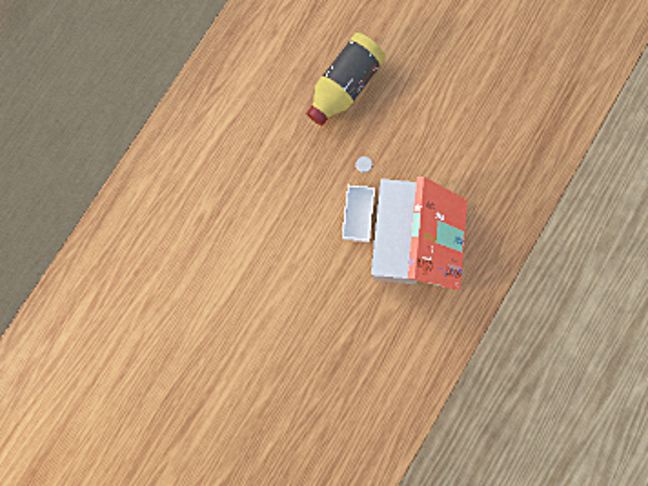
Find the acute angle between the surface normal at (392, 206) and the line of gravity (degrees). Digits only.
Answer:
0
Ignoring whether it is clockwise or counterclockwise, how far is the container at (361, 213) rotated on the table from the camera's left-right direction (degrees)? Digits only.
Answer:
83
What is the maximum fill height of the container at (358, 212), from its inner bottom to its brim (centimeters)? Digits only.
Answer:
1.9
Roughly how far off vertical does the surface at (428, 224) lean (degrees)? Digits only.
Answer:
31
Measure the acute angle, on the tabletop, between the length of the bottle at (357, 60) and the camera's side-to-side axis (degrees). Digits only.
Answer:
53
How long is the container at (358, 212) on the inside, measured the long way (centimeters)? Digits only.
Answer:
7.3
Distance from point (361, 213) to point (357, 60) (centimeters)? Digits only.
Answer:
21.7
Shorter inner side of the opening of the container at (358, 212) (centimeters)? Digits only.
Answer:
3.5
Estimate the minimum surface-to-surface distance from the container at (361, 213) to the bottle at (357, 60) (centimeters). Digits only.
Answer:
9.4
